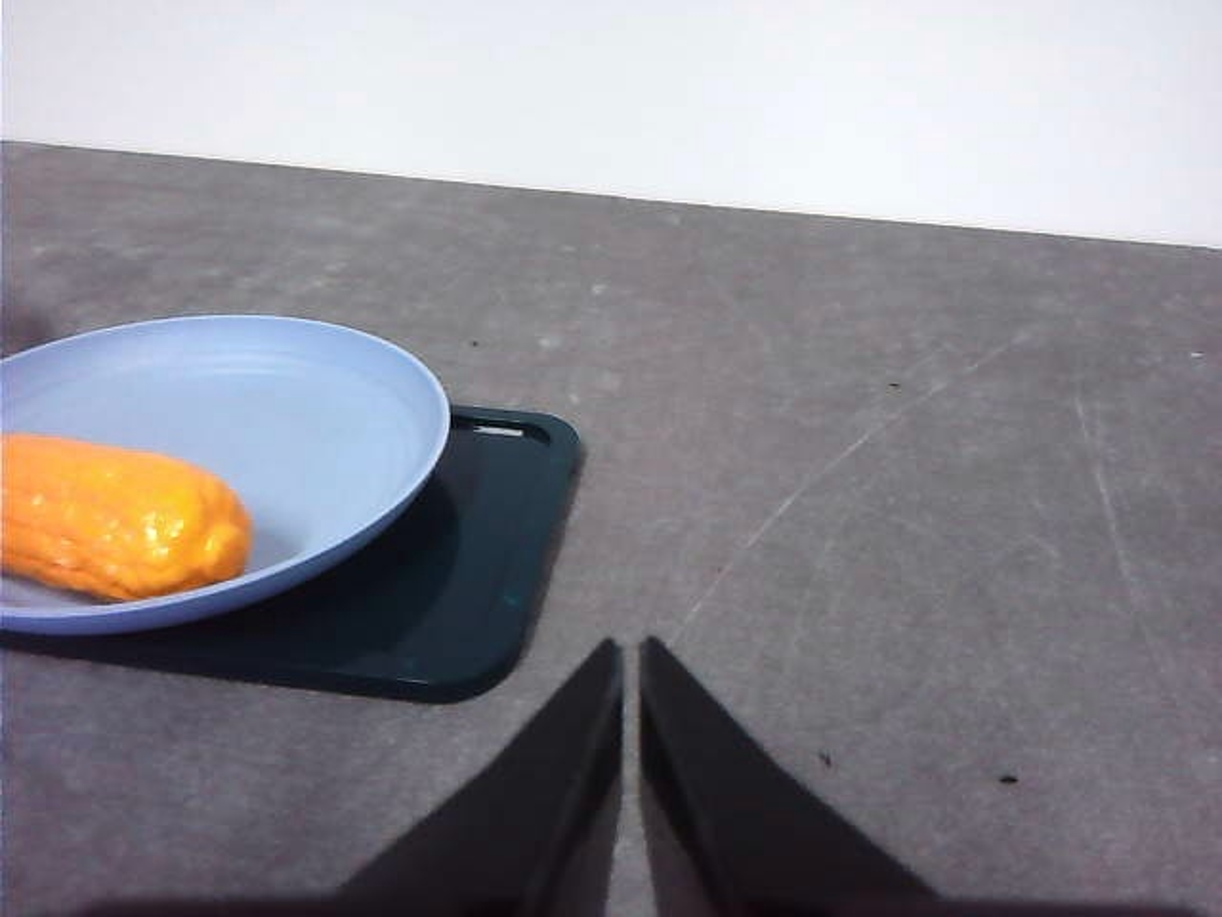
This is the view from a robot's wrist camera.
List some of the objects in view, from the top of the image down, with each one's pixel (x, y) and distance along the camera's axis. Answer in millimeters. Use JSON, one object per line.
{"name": "light blue plate", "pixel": [325, 434], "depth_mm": 366}
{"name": "orange plastic corn", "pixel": [96, 520], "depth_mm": 255}
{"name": "black tray", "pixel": [442, 606], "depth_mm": 295}

